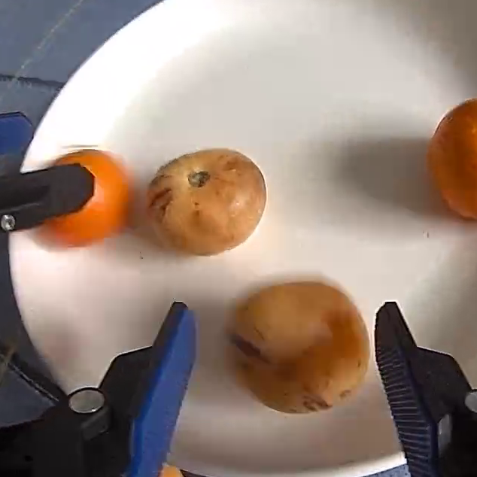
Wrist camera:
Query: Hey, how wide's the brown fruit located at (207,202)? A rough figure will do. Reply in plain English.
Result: Roughly 5cm.
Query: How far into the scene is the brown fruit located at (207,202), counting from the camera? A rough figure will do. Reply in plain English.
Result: 17cm from the camera.
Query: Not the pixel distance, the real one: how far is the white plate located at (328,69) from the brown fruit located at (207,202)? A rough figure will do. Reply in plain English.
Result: Around 11cm, point to point.
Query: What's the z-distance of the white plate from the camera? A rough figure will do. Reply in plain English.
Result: It's about 23cm away.
